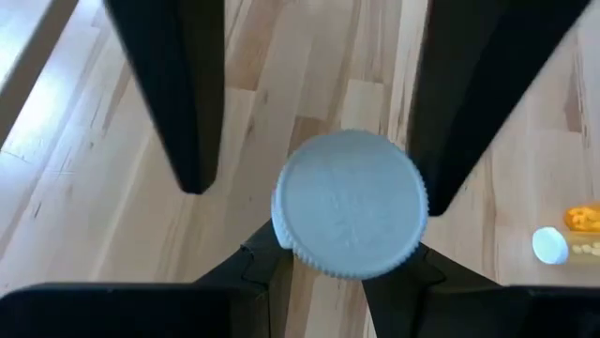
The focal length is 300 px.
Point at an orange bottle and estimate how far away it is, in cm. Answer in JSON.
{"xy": [582, 216], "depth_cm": 24.7}
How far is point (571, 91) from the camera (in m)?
0.294
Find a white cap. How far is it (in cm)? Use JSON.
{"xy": [550, 247], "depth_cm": 23.4}
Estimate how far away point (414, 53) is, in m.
0.314
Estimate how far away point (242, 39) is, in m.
0.325
